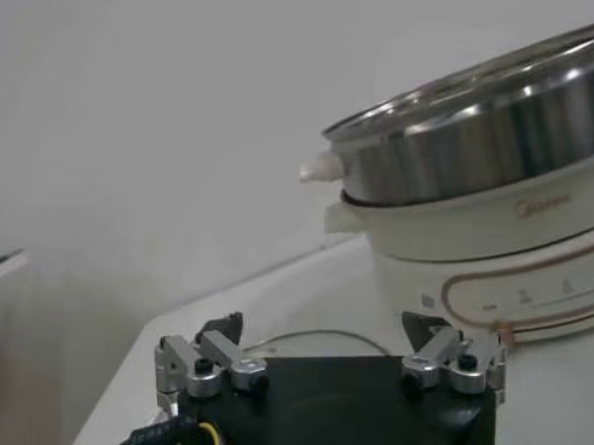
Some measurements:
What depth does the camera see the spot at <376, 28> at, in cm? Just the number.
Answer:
66.1
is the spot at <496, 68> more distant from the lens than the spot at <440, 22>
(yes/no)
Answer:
no
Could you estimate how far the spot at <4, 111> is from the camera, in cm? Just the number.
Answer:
67.0
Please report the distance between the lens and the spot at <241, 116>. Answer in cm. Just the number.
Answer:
68.7
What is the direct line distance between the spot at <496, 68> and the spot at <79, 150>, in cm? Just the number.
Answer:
65.8
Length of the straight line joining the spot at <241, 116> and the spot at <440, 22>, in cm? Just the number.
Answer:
37.2
